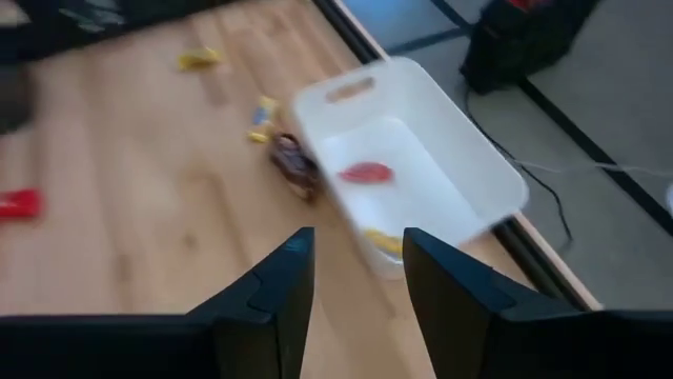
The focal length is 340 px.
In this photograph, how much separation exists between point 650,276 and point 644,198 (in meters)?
0.32

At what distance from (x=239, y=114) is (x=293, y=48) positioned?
0.444 feet

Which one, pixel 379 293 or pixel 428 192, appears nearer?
pixel 379 293

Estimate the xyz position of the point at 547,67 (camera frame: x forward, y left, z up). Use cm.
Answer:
(167.0, -104.7, 60.9)

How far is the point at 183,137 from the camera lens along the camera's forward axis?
405 mm

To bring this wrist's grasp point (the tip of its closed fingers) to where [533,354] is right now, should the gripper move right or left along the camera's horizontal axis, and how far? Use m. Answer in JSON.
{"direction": "right", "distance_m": 0.019}

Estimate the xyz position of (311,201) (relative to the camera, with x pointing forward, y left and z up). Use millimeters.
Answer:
(360, 25, -11)

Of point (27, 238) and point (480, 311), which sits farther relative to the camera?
point (27, 238)

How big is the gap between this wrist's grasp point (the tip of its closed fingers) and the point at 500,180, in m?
0.23

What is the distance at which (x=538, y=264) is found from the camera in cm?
31.2

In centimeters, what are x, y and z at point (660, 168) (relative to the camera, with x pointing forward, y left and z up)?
(137.4, -132.5, 9.0)

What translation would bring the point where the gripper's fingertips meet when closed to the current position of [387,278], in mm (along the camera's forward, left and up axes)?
(204, -37, -61)

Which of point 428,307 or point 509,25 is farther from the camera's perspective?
point 509,25

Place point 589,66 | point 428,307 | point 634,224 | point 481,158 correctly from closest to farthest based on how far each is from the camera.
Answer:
point 428,307 → point 481,158 → point 634,224 → point 589,66

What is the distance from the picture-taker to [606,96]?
1.57 meters

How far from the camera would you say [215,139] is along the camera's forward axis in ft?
1.32

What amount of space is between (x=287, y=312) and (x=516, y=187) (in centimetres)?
26.3

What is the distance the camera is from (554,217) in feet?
4.19

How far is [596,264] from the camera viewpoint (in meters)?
1.19

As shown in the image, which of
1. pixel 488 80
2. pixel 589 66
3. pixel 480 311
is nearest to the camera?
pixel 480 311

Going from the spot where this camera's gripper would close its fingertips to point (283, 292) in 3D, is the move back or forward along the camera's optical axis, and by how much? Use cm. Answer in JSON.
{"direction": "back", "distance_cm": 4.4}

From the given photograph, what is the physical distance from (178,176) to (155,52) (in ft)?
0.74

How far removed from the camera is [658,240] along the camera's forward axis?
1.23 meters

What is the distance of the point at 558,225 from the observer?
4.136 ft

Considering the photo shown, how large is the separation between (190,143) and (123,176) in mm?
80

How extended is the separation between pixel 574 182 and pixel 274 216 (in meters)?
1.43

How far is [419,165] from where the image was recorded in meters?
0.38
